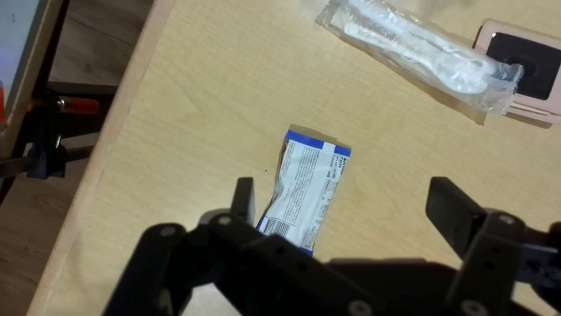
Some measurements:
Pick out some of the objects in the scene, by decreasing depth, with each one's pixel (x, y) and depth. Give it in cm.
1. white blue snack wrapper: [310, 171], 35.0 cm
2. pink card holder: [538, 96], 33.0 cm

